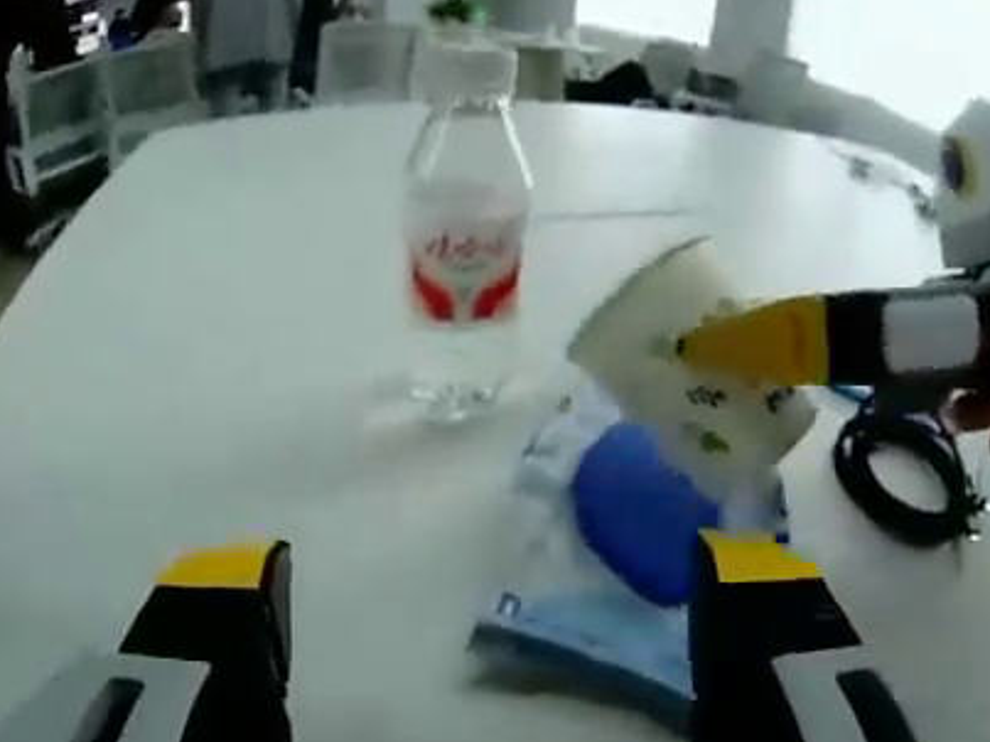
**Question:** For someone standing opposite the camera and facing it, is the bottle @ (467, 183) to their left or right of the white paper cup?
**Answer:** right

**Question:** Hit the white paper cup sideways toward the farthest side edge of the frame. Which way is that, left or right?
**Answer:** left

**Question:** Reading the image from its top edge downward, does the bottle @ (467, 183) come after the white paper cup?
**Answer:** no

